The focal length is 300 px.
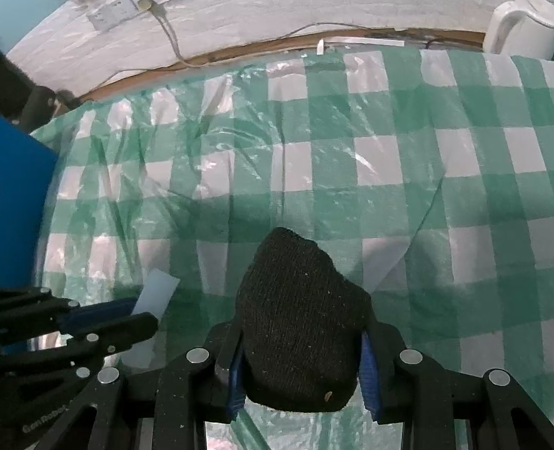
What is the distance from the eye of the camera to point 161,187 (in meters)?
0.228

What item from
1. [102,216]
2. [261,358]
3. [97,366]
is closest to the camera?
[261,358]

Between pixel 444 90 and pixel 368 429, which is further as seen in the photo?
pixel 444 90

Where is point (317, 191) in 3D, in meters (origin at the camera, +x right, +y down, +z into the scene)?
(0.026, -0.022, 0.197)

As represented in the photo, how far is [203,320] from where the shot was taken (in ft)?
0.634

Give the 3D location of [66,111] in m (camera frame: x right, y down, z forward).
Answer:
(-0.853, -0.448, 0.937)

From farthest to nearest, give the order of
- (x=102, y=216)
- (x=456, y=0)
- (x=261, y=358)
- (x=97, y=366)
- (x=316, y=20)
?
1. (x=316, y=20)
2. (x=456, y=0)
3. (x=102, y=216)
4. (x=97, y=366)
5. (x=261, y=358)

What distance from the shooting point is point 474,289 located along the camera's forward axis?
15.2 centimetres

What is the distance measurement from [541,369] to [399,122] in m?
0.196

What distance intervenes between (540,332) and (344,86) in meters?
0.219

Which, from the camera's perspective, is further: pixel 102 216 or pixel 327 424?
pixel 102 216

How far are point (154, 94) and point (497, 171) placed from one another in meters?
0.287

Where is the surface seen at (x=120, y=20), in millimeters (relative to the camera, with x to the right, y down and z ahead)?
(-470, -584, 644)

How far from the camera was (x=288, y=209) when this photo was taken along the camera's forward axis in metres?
0.199

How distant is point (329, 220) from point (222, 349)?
0.125 m

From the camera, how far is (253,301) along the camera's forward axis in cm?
8.9

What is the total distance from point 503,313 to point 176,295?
0.711ft

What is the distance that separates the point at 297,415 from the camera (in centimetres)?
15.8

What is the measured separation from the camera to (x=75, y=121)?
28.8 cm

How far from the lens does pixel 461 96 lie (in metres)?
0.175

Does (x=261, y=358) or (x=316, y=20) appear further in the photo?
(x=316, y=20)

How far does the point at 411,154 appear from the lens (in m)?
0.184

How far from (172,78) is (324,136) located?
0.849 metres
